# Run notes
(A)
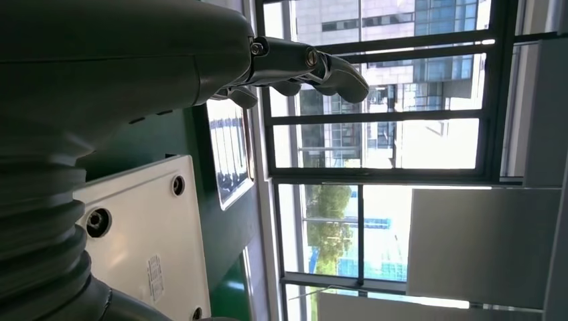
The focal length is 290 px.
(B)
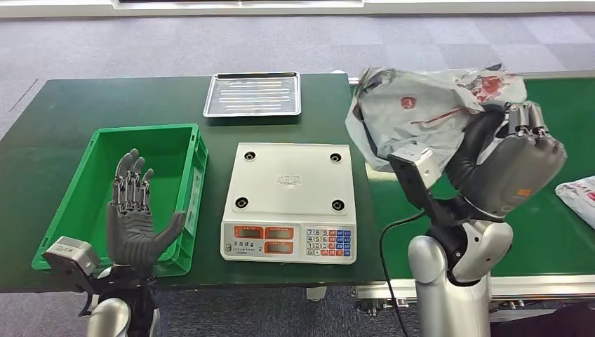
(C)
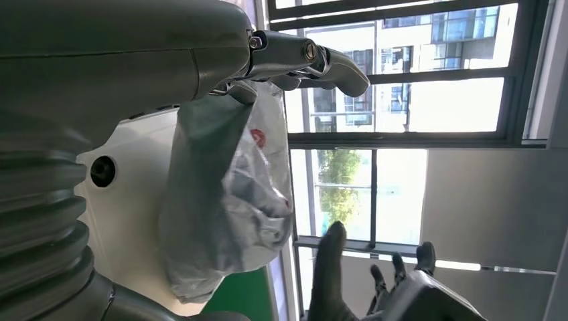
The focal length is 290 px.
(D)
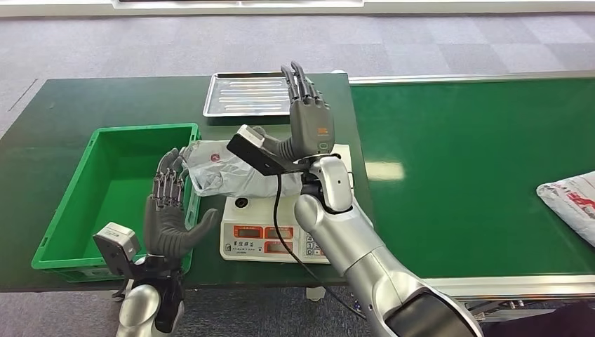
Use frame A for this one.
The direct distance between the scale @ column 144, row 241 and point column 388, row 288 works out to 3.2 m.
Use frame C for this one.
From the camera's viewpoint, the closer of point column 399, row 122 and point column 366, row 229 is point column 399, row 122.
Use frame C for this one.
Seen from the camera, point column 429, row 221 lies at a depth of 2.7 m.
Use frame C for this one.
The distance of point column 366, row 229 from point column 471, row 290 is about 1.1 m.
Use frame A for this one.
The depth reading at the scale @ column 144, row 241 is 0.4 m.
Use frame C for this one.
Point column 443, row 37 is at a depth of 2.3 m.
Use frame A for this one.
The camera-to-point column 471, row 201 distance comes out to 2.4 m.
